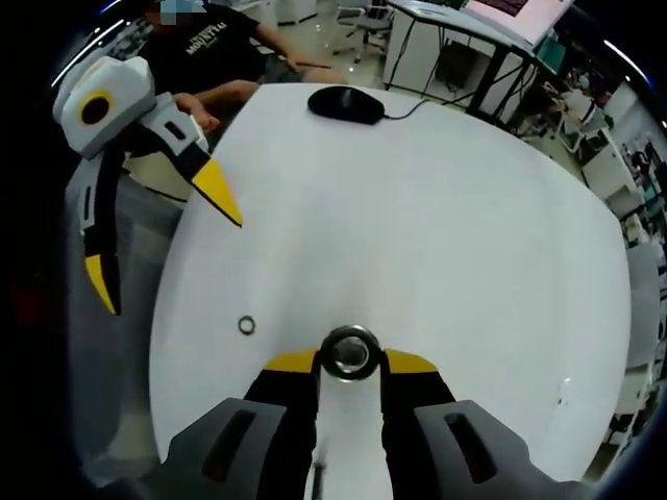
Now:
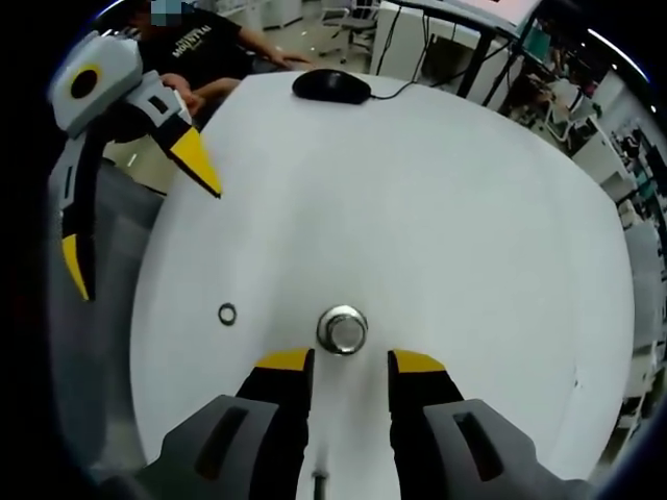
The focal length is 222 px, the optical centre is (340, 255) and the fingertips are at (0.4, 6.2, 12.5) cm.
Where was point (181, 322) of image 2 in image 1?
[202, 329]
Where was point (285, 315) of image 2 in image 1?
[295, 326]
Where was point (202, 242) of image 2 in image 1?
[221, 257]
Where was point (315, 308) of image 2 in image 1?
[322, 321]
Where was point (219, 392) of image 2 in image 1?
[227, 395]
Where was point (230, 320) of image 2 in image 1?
[249, 331]
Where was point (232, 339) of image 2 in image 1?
[249, 346]
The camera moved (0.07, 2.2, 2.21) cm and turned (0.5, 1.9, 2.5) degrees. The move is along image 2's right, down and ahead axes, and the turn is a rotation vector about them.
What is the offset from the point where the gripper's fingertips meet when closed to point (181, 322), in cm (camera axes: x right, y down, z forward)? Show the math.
In image 1: (202, 329)
Lens distortion: too large to triangulate
Estimated depth ≈ 16.0 cm
Right of the camera ≈ -14.8 cm
Down from the camera ≈ 6.2 cm
From the fingertips = (right, down, depth) − fingertips = (-14.8, 6.2, 16.0) − (0.4, 6.2, 12.5) = (-15.2, 0.0, 3.5) cm
Would closing now pinch that exact spot? no
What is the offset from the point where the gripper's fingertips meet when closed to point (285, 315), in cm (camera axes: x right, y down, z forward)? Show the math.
In image 1: (295, 326)
Lens distortion: too large to triangulate
Estimated depth ≈ 16.7 cm
Right of the camera ≈ -4.4 cm
Down from the camera ≈ 4.7 cm
From the fingertips = (right, down, depth) − fingertips = (-4.4, 4.7, 16.7) − (0.4, 6.2, 12.5) = (-4.8, -1.5, 4.2) cm
Would closing now pinch that exact spot? no
